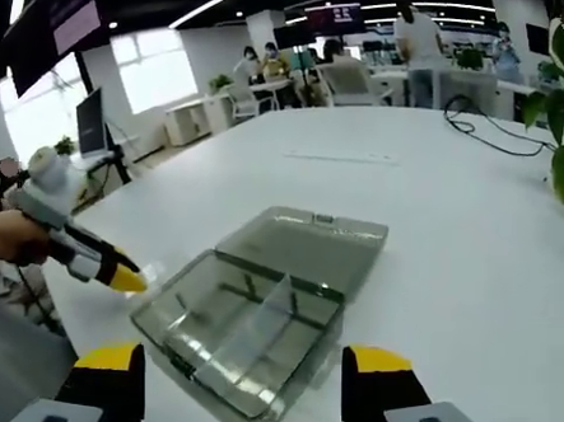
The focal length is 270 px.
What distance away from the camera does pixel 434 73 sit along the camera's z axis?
1.209m

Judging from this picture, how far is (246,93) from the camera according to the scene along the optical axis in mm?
3352

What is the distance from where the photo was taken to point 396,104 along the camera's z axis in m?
2.293

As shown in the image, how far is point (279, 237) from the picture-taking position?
1.020 ft

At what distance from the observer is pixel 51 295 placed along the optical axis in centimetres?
31.6

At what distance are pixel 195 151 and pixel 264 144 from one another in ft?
0.874

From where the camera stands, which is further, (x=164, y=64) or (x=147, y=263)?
(x=164, y=64)

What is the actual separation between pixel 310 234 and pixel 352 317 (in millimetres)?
111

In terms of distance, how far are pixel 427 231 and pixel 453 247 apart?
0.141ft

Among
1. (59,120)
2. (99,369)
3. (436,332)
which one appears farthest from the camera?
(59,120)

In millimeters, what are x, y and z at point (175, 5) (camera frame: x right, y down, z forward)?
(-1810, -3943, 3675)

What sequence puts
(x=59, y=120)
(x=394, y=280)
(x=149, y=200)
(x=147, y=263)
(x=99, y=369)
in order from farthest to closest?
(x=59, y=120), (x=149, y=200), (x=147, y=263), (x=394, y=280), (x=99, y=369)

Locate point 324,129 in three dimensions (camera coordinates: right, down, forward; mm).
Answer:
(133, -251, 796)

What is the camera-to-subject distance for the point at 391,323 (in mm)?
210

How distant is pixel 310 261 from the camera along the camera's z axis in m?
0.264

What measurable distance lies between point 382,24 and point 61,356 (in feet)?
23.306

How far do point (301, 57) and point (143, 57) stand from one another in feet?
10.180

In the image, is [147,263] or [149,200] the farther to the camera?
[149,200]

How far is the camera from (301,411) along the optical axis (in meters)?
0.157

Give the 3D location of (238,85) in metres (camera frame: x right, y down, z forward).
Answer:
(-0.545, -1.731, 3.381)

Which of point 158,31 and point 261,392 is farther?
point 158,31

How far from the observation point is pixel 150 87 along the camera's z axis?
170.27 inches

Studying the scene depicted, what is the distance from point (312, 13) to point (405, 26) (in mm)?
1039
